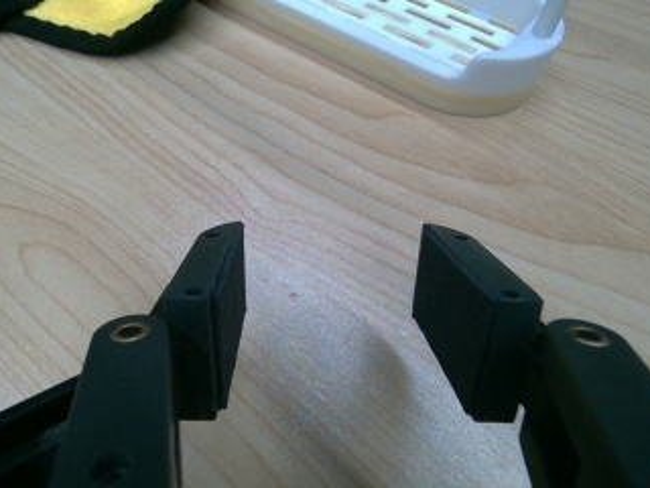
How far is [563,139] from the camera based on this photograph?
17.4 centimetres

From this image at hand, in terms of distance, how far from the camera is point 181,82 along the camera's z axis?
0.173 meters

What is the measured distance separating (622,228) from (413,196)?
0.226 ft

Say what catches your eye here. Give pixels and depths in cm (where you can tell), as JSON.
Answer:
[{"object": "white rack", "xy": [433, 51], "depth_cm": 17.8}, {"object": "yellow cloth", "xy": [94, 17]}]

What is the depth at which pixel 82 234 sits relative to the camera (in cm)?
12.9

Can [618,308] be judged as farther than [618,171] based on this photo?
No

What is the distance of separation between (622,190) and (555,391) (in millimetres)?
128

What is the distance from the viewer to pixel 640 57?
21.1cm

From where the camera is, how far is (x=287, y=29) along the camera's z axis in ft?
0.633

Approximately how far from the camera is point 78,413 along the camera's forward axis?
50 mm

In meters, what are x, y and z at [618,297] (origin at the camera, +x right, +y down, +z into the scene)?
(0.086, 0.016, 0.135)

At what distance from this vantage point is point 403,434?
0.351 feet

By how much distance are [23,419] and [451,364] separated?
72 millimetres

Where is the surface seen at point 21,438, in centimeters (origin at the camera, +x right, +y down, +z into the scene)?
(-4.2, 2.7, 5.8)

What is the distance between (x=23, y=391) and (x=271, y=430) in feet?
0.202

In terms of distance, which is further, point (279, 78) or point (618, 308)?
point (279, 78)

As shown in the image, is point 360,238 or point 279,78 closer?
point 360,238

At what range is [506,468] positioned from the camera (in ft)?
0.345
